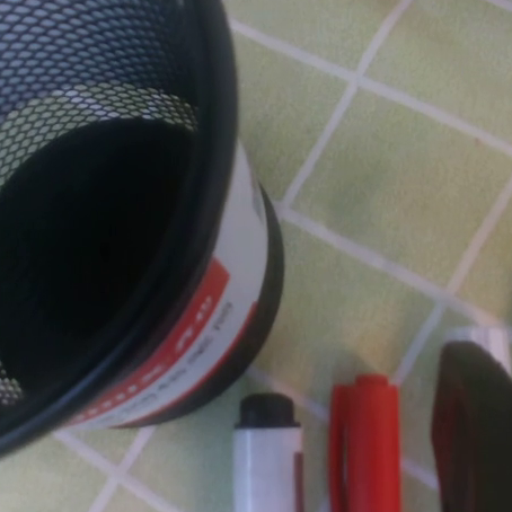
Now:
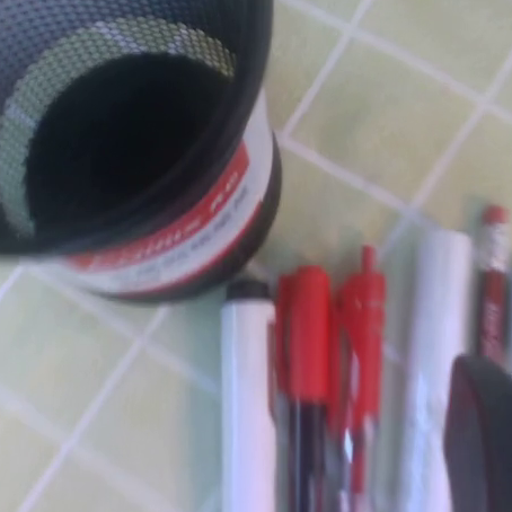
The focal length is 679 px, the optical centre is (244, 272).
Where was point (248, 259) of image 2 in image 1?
[246, 365]
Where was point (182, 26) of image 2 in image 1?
[153, 91]
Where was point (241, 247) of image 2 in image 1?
[235, 359]
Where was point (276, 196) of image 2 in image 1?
[278, 285]
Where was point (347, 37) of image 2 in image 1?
[354, 87]
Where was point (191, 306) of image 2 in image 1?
[179, 425]
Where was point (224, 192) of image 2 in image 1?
[195, 323]
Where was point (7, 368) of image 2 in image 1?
out of view
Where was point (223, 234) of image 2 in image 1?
[206, 357]
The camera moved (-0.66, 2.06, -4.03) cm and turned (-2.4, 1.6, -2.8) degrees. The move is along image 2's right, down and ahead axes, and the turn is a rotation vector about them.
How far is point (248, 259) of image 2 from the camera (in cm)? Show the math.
Same point in image 1: (246, 365)
Lens distortion: small
Corrected for the turn = (246, 365) rotated by (2.4, -1.6, 2.8) degrees = (223, 336)
Disparity in y = 336 - 259 = 77 px
Pixels from centre = 336 - 272 = 64 px
Depth = (focal length * move down - pixels from centre * move ahead) / disparity = (679 * 2.06 - 64 * (-4.03)) / 77 = (1398.74 - (-257.92)) / 77 = 1656.66 / 77 = 21.5 cm
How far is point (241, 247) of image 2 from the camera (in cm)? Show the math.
Same point in image 1: (235, 359)
Lens distortion: small
Corrected for the turn = (235, 359) rotated by (2.4, -1.6, 2.8) degrees = (213, 329)
Disparity in y = 329 - 247 = 82 px
Pixels from centre = 329 - 272 = 57 px
Depth = (focal length * move down - pixels from centre * move ahead) / disparity = (679 * 2.06 - 57 * (-4.03)) / 82 = (1398.74 - (-229.71)) / 82 = 1628.45 / 82 = 19.9 cm
